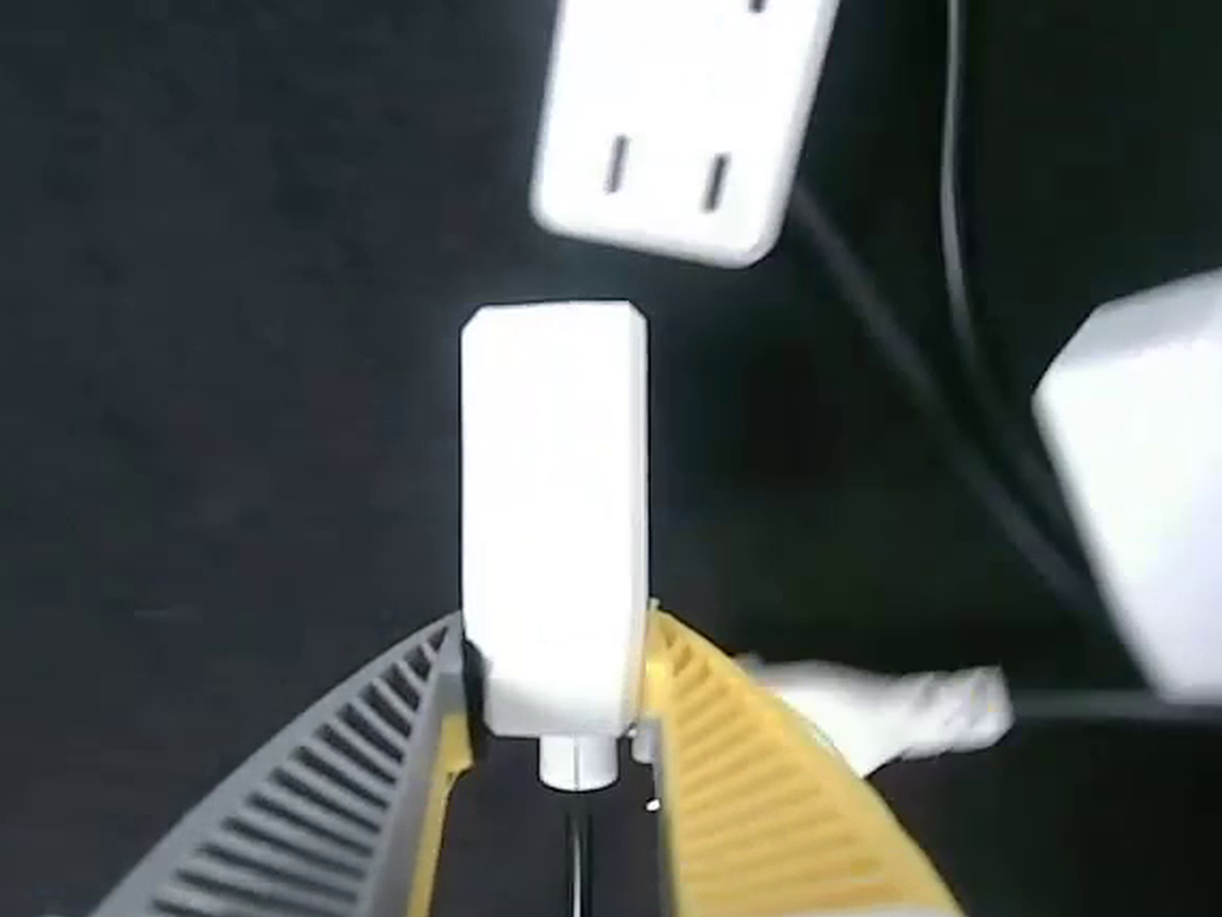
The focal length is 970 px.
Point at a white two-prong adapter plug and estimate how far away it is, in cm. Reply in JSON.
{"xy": [551, 508], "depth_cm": 11.7}
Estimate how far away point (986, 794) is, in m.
0.15
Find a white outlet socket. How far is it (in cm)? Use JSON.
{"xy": [685, 114], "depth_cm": 11.3}
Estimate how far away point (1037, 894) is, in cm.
15.5
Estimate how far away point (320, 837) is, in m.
0.09
